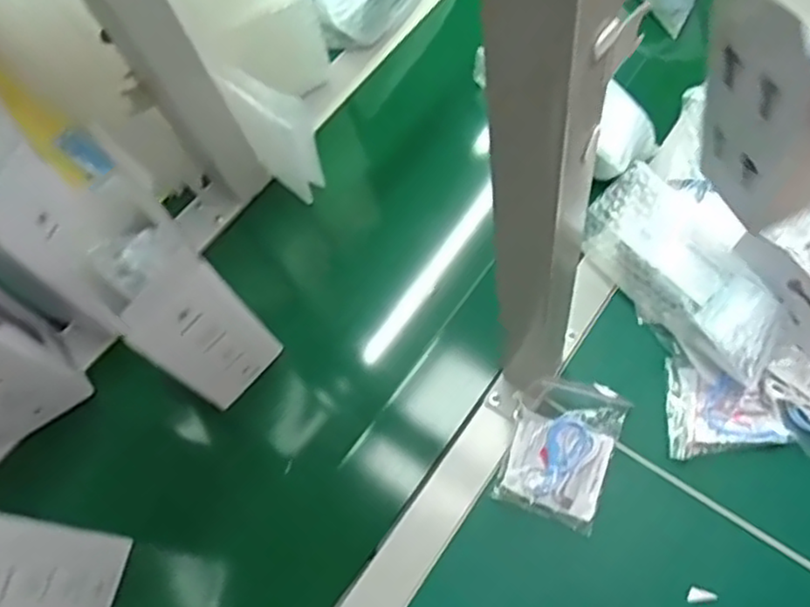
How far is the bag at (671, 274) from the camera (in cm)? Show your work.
Edge pixels: (590, 205), (769, 362)
Actual size ≈ 20.5 cm
Size in the image = √((769 − 590)² + (362 − 205)²) = 238 px
Focal length ≈ 700 px
Distance = focal length × actual size ÷ size in the image = 700 × 20.5 ÷ 238 = 60.3 cm
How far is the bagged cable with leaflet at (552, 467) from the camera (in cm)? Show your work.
Edge pixels: (583, 383), (540, 515)
Actual size ≈ 11.2 cm
Size in the image = √((583 − 540)² + (515 − 383)²) = 139 px
Distance = focal length × actual size ÷ size in the image = 700 × 11.2 ÷ 139 = 56.4 cm
